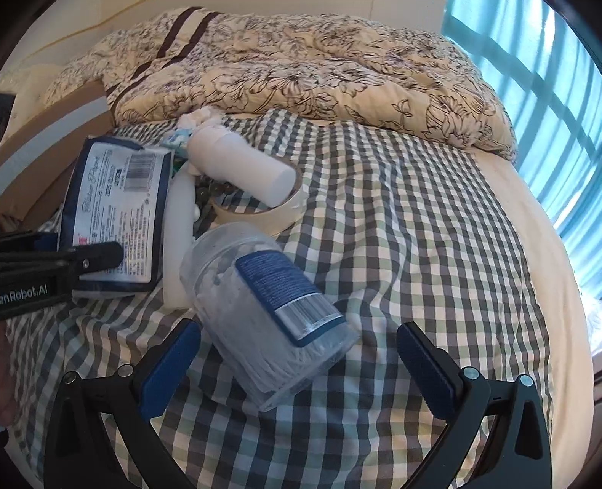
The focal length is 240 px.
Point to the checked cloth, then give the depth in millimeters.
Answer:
[414, 226], 199 millimeters

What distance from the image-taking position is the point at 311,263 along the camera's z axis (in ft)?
0.552

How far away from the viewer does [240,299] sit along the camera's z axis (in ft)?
0.307

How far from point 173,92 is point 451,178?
495mm

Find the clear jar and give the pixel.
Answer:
(269,314)

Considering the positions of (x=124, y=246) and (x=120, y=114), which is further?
(x=120, y=114)

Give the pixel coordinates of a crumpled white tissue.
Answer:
(196, 115)

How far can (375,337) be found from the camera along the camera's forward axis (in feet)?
0.408

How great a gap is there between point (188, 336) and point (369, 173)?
8.48 inches

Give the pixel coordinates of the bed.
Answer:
[547, 264]

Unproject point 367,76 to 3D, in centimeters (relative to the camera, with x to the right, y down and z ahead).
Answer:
(11.3, -28.8, 31.5)

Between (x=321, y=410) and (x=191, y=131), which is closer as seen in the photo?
(x=321, y=410)

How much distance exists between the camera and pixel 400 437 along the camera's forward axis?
9.3cm

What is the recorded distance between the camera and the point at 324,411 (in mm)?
102

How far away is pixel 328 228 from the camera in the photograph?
0.187 m

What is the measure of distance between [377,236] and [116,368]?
0.211 m

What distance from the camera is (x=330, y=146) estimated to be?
10.59 inches

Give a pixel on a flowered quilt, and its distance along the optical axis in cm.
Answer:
(300, 74), 32.4 cm

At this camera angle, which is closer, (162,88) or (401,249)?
(401,249)

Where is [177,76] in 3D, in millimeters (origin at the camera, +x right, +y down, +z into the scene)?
(-289, -401, 392)

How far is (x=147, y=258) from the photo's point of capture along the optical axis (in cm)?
14.0

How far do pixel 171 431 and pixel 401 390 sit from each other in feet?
0.443

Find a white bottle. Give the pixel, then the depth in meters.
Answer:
[239, 169], 0.156 meters
